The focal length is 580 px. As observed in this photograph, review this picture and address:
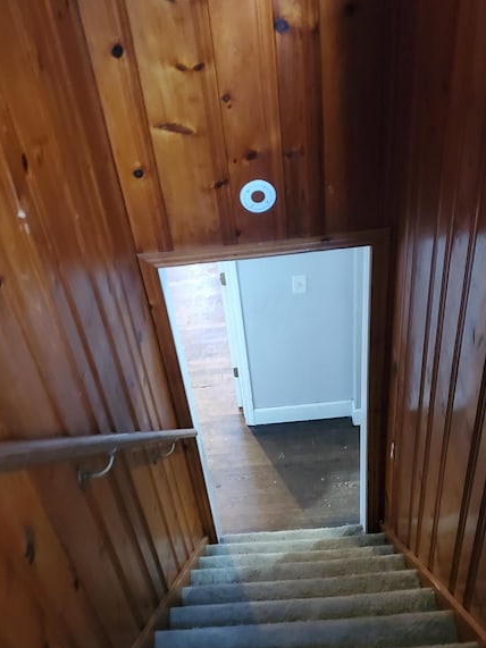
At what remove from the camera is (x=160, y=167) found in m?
2.16

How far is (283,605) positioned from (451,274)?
1.42 m

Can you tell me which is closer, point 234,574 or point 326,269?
point 234,574

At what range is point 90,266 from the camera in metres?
1.78

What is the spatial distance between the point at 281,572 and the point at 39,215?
6.75ft

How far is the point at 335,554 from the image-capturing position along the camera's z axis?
2883mm

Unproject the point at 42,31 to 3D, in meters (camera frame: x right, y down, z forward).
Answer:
(-0.52, -0.75, 1.55)

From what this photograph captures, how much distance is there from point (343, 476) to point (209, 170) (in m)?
2.71

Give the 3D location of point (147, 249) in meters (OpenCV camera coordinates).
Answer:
(-0.38, -0.29, 2.32)

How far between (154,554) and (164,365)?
33.5 inches

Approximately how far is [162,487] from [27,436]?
129cm

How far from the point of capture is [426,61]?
174 centimetres

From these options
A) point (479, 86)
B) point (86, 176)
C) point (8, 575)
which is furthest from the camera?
point (86, 176)

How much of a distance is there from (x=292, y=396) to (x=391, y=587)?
2.21 m

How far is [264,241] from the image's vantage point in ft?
7.57

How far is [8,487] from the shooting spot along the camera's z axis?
3.65 ft

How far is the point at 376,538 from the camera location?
3114 mm

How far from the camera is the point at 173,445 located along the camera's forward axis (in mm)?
2603

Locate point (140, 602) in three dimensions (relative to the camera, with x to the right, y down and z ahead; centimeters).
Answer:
(-35, 96, 191)

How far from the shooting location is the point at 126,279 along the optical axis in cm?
218

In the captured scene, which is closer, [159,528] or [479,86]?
[479,86]

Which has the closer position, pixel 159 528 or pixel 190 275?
pixel 159 528

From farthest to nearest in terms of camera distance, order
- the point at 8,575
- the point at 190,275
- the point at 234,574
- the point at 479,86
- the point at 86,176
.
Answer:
the point at 190,275 > the point at 234,574 > the point at 86,176 > the point at 479,86 > the point at 8,575
